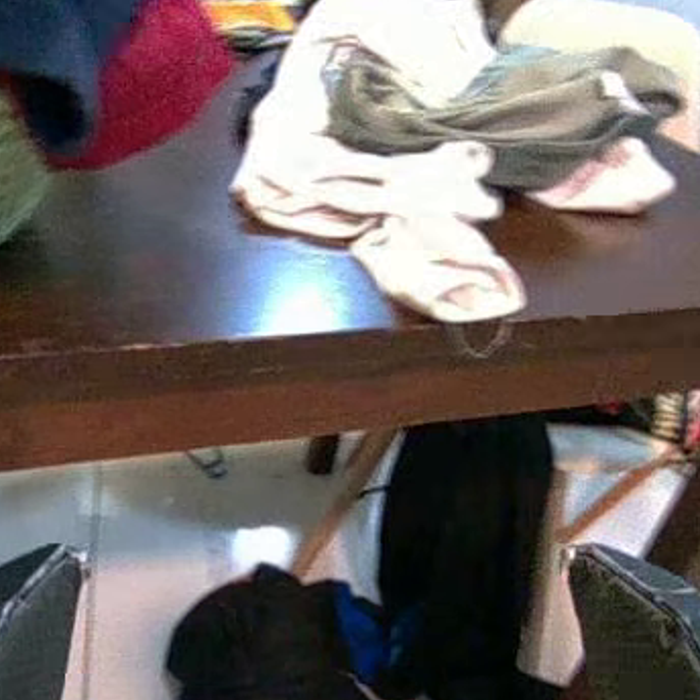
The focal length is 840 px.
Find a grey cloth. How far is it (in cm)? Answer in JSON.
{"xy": [548, 108], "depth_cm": 52.1}
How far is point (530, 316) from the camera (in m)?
0.401
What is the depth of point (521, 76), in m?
0.563
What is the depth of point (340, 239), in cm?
45.2
